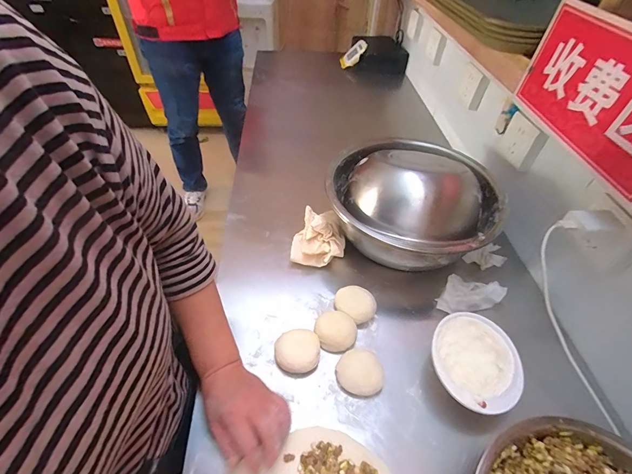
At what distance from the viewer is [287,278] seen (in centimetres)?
59.8

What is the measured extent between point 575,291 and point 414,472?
0.387 metres

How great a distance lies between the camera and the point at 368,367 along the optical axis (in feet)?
1.524

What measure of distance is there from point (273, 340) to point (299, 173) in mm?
993

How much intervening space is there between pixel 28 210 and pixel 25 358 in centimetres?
8.6

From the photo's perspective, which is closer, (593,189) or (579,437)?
(579,437)

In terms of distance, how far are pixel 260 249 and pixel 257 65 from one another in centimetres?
91.4

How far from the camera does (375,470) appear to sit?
0.397m

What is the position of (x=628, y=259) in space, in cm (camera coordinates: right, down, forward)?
(43.4, 3.2, 44.7)

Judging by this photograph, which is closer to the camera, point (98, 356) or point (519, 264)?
point (98, 356)

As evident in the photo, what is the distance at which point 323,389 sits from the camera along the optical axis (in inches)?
18.29

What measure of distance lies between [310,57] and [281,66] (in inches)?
7.72

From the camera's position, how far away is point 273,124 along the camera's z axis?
137.5cm

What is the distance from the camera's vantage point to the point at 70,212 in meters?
0.210

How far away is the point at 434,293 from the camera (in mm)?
617

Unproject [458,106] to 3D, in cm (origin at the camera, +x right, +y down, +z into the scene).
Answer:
(37.9, -34.9, 85.8)

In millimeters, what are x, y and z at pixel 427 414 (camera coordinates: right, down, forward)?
(157, 250, 453)

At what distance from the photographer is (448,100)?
91.2cm

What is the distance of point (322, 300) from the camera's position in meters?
0.577

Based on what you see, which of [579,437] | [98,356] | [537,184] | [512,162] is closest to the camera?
[98,356]

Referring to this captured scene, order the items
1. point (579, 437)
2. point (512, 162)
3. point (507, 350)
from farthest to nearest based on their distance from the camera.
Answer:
point (512, 162)
point (507, 350)
point (579, 437)

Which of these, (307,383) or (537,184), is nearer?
(307,383)

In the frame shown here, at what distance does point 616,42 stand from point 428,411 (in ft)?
1.746
